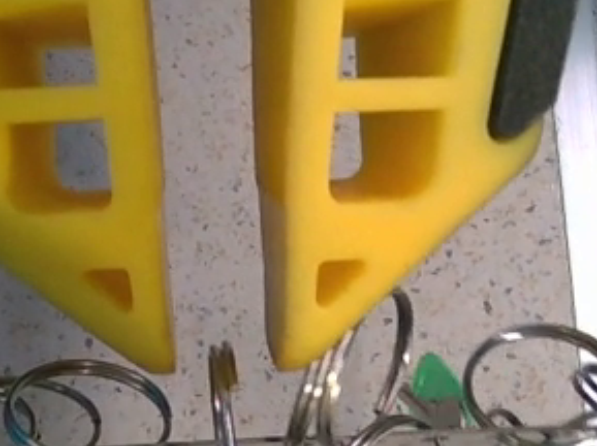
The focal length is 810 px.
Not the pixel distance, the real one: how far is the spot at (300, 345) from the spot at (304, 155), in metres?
About 0.022 metres, straight-line.
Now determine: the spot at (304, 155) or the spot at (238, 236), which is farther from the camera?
Probably the spot at (238, 236).
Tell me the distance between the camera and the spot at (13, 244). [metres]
Roughly 0.077 metres from the viewpoint.
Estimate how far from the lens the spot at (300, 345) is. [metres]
The depth is 0.087 metres.
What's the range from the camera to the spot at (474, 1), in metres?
Maybe 0.073 metres.
